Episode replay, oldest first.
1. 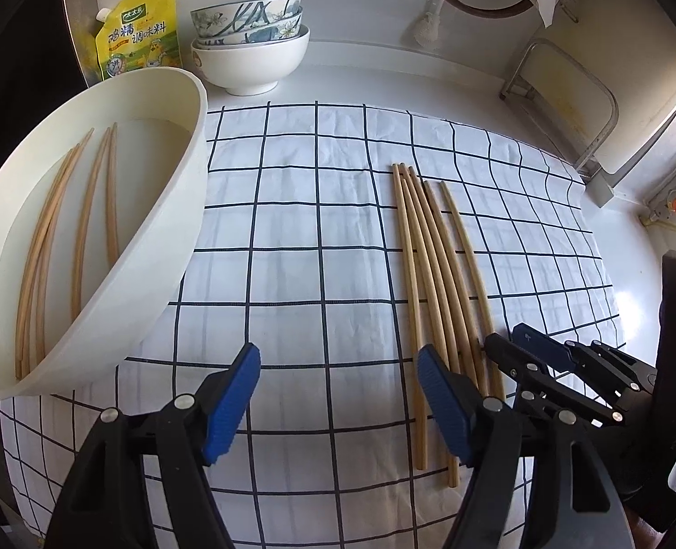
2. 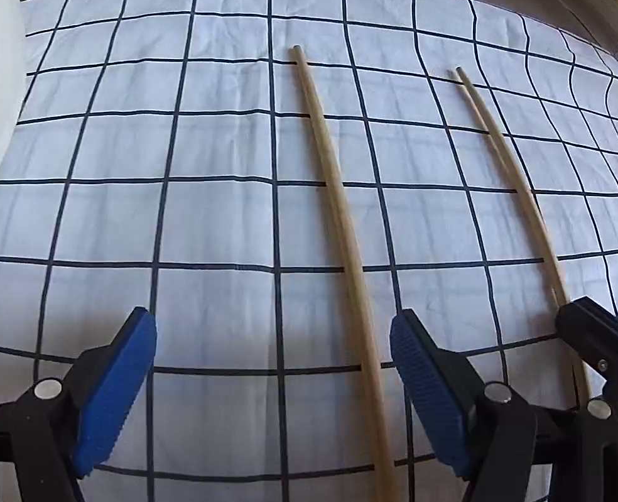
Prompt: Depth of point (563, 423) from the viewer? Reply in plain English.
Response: Point (563, 423) appears at a camera distance of 2.8 inches.

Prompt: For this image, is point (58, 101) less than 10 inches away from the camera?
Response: yes

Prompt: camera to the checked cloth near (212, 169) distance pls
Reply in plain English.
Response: Along the camera's viewing axis, the checked cloth near (212, 169) is 6.2 inches out.

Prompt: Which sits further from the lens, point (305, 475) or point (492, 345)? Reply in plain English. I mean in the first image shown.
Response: Between point (492, 345) and point (305, 475), the more distant from the lens is point (492, 345).

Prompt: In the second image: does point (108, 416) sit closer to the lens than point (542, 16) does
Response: yes

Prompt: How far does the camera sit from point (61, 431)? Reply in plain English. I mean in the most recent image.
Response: Point (61, 431) sits 2.4 inches from the camera.

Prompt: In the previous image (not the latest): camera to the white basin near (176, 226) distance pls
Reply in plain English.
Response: Along the camera's viewing axis, the white basin near (176, 226) is 4.7 inches out.

